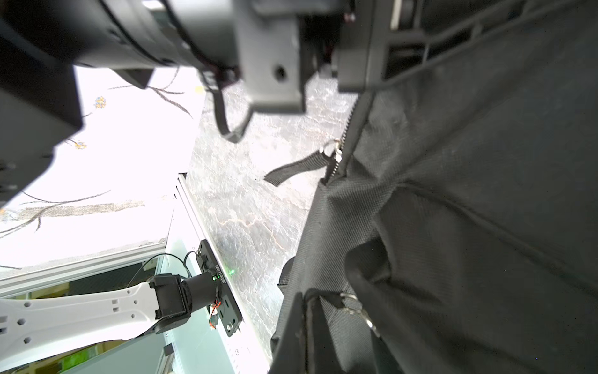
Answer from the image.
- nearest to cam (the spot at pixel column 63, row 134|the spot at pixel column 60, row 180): the spot at pixel column 63, row 134
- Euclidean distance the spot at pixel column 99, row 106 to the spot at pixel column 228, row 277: 423 millimeters
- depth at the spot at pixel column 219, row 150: 452 millimeters
